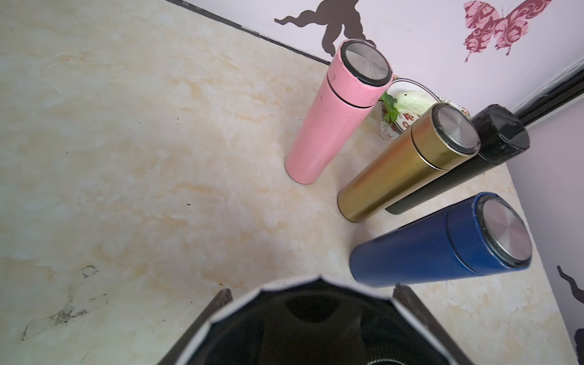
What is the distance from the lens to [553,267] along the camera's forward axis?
0.530 m

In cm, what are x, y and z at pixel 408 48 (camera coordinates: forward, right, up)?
(53.8, 28.7, 30.9)

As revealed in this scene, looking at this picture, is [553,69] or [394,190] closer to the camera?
[394,190]

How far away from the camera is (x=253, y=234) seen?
0.349m

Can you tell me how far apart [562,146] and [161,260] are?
916 mm

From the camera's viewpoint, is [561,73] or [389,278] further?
[561,73]

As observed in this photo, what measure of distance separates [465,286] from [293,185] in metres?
0.364

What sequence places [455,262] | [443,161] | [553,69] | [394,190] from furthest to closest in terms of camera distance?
[553,69] > [394,190] > [443,161] > [455,262]

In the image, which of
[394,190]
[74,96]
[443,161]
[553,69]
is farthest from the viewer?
[553,69]

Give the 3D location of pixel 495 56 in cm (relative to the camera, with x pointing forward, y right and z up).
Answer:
(52.9, 50.7, 29.4)

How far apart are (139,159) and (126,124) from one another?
5.9cm

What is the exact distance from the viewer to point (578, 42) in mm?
482

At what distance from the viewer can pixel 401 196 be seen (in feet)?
0.988

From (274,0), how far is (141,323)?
56.9 centimetres

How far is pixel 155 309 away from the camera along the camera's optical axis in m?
0.287

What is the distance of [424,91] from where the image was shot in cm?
58.1

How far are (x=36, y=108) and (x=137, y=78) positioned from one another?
0.126m

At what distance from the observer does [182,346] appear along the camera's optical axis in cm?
7.1

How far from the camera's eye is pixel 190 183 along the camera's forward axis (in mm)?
352

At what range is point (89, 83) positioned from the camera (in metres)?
0.368

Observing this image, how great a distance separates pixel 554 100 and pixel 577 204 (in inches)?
10.37

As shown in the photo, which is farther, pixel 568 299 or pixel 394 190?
pixel 568 299

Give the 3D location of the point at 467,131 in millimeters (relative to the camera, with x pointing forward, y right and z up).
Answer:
(224, 180, 49)
